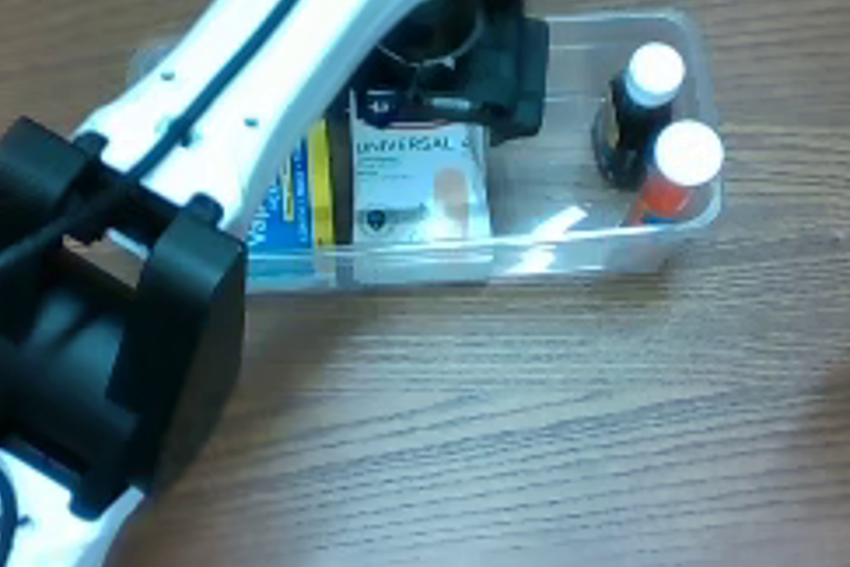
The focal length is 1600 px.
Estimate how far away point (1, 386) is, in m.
0.564
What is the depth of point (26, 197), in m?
0.519
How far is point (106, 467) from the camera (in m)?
0.557
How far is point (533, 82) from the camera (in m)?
0.801
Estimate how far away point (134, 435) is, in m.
0.549
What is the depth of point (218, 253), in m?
0.511
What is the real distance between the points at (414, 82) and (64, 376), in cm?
27.8
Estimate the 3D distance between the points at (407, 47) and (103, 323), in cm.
24.3
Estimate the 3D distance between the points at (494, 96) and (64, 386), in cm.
29.7
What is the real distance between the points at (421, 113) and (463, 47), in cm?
4.8
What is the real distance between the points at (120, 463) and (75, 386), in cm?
3.1
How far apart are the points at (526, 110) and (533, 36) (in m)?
0.047
